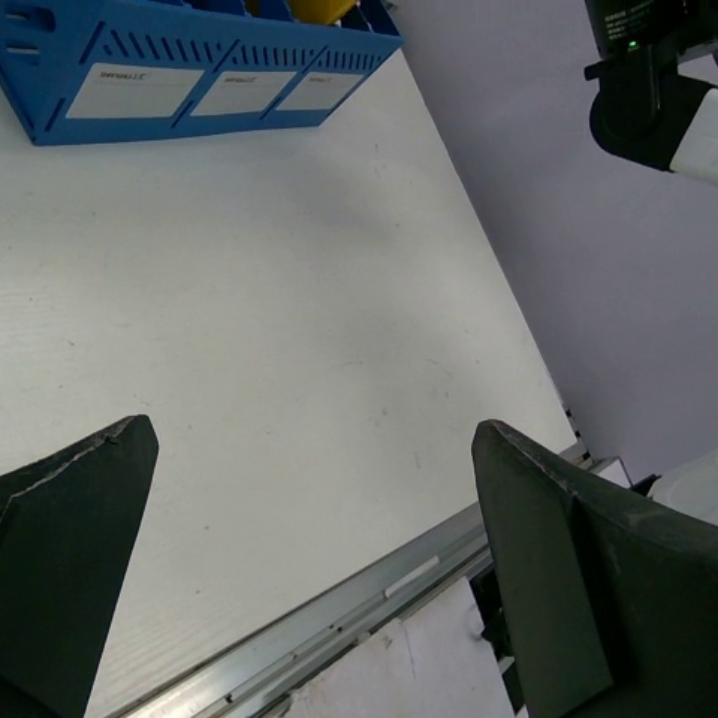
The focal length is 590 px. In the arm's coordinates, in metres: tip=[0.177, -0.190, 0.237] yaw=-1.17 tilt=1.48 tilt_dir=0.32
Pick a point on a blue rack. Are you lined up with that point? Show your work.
Blue rack: pixel (90, 71)
Going straight down, the gripper lands at: (25, 575)
Error right in the picture ~ -0.065 m (as if seen from straight overhead; perspective puts the point's pixel right of the landing spot)
Error up in the picture ~ 0.260 m
Picture right, in the arm's axes = (cos(yaw), sin(yaw)) = (cos(-1.17), sin(-1.17)) = (0.390, -0.921)
Picture up, in the arm's axes = (-sin(yaw), cos(yaw)) = (0.921, 0.390)
Move = error right * picture right + error up * picture up = -0.065 * (0.390, -0.921) + 0.260 * (0.921, 0.390) = (0.214, 0.161) m
Target = tip + move = (0.177, -0.190) + (0.214, 0.161) = (0.391, -0.029) m
Length of the move = sqrt(0.214**2 + 0.161**2) = 0.268 m
Lined up (within 0.02 m)? 0.268 >= 0.02, so no
